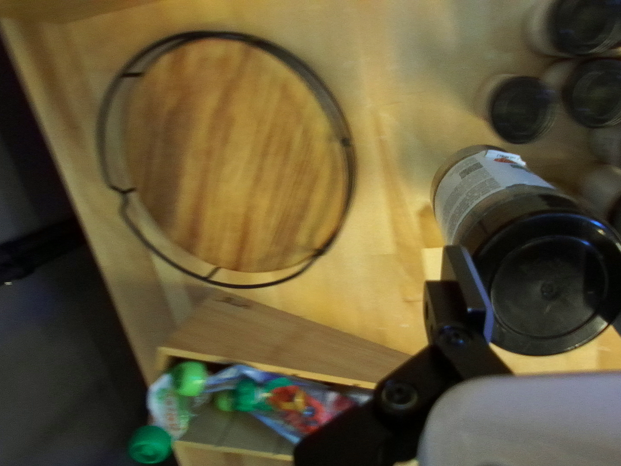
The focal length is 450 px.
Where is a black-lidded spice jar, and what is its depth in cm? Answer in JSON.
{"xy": [595, 84], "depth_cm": 29.3}
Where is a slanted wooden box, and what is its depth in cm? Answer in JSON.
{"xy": [235, 332], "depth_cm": 47.1}
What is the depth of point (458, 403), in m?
0.08
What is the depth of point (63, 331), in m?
0.66
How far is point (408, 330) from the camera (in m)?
0.51
